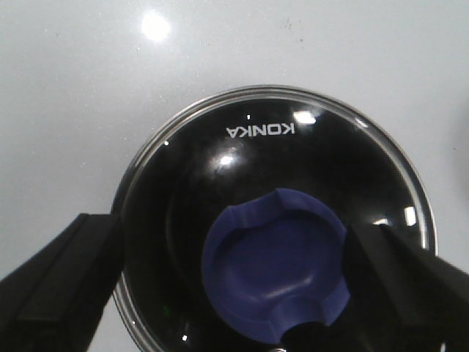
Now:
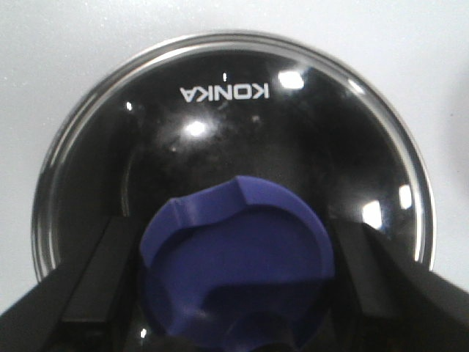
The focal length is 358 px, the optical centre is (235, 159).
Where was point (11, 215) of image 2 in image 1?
hidden
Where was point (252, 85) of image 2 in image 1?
[281, 124]
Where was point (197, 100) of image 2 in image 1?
[239, 136]
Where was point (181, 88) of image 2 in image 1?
[227, 128]
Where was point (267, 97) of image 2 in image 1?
[293, 133]
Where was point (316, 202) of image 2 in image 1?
[338, 213]
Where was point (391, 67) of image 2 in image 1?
[395, 109]
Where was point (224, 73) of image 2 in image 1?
[259, 116]
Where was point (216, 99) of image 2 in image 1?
[254, 135]
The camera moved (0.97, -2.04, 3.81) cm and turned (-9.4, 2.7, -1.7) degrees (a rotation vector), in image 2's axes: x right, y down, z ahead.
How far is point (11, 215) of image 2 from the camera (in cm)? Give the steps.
Match in image 1: hidden, so can't triangulate
Depth ≈ 25.3 cm
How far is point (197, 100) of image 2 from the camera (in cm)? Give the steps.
Match in image 1: (239, 136)
Lens distortion: small
Corrected for the turn = (239, 136) rotated by (9.4, -2.7, 1.7) degrees = (224, 76)
Parallax in x = 224 - 197 = 27 px
Pixels from centre = 224 - 235 = -11 px
Depth = (focal length × move right - pixels from centre × move ahead) / parallax = (358 × 0.97 - (-11) × 3.81) / 27 = (347.26 - (-41.91)) / 27 = 389.17 / 27 = 14.4 cm
